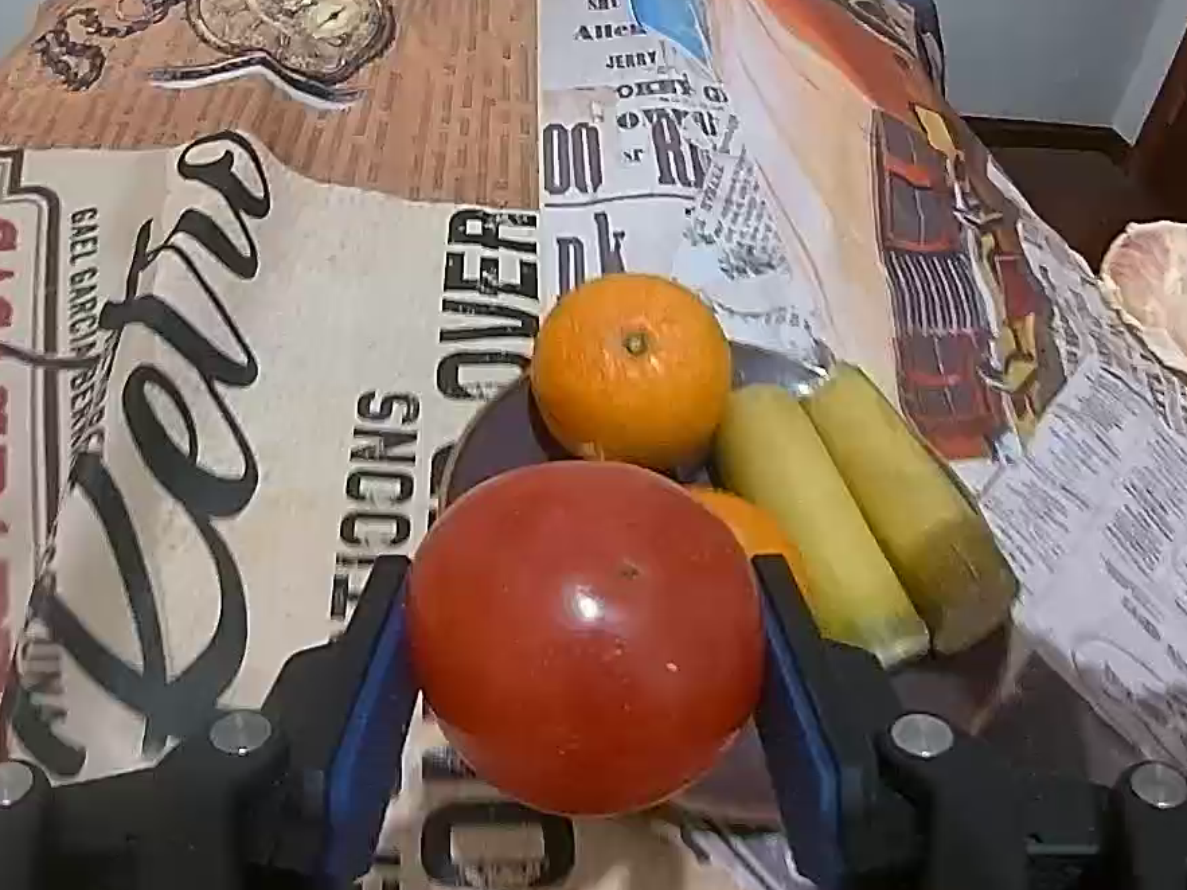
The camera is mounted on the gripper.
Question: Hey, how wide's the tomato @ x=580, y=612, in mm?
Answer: It's about 43 mm across.

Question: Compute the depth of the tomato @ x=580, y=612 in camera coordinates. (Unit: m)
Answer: Approximately 0.089 m.

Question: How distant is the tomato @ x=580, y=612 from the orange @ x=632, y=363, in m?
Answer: About 0.170 m apart.

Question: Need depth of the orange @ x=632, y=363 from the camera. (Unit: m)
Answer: Estimated at 0.256 m.

